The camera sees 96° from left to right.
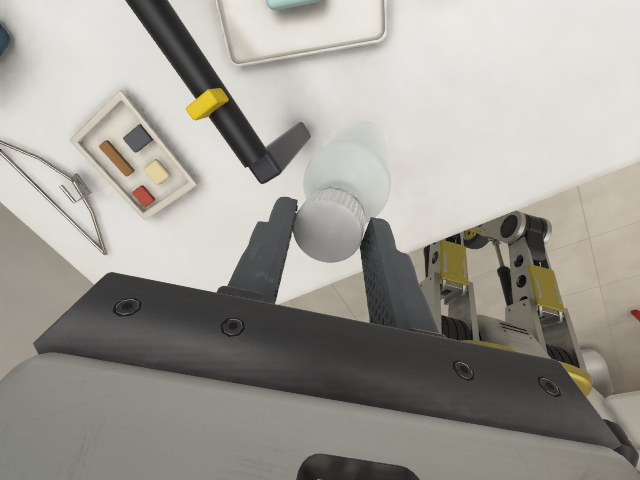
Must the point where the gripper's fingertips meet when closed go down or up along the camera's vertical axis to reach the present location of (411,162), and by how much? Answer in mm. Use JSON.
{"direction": "up", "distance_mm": 93}

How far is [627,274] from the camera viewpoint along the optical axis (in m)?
1.359

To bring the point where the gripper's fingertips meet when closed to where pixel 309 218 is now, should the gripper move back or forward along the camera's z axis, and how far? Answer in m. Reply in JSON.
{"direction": "back", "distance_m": 0.018}

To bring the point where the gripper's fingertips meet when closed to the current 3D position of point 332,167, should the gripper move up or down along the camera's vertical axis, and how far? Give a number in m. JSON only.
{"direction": "up", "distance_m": 0.034}

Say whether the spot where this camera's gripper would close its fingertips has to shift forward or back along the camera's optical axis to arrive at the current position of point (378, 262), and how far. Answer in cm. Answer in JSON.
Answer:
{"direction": "back", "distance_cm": 3.3}

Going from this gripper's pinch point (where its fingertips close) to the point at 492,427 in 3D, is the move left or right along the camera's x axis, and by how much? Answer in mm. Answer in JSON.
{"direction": "right", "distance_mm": 27}

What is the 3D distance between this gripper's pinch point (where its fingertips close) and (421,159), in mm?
270

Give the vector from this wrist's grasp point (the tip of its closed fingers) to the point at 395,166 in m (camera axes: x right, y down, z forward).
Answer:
(0.095, -0.089, 0.227)

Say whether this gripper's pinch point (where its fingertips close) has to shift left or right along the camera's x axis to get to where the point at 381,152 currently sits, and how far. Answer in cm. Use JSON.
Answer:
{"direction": "right", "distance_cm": 3.6}

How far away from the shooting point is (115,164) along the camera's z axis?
1.366 feet

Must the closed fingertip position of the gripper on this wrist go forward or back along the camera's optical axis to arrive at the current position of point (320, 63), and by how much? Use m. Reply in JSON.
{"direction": "forward", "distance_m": 0.180}

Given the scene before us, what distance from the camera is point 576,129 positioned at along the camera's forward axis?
1.087ft

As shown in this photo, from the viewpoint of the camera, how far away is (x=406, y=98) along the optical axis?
33.9 cm

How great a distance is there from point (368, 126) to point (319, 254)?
0.150m

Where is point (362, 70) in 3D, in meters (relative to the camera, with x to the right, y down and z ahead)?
(0.049, -0.196, 0.330)

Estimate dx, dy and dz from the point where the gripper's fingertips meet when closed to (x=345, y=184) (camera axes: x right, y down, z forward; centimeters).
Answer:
(0.9, -2.2, 0.5)

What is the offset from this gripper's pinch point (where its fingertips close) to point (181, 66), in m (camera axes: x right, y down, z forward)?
(-0.101, -0.111, 0.045)

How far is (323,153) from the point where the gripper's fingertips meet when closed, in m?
0.054

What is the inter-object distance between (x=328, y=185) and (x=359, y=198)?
19mm
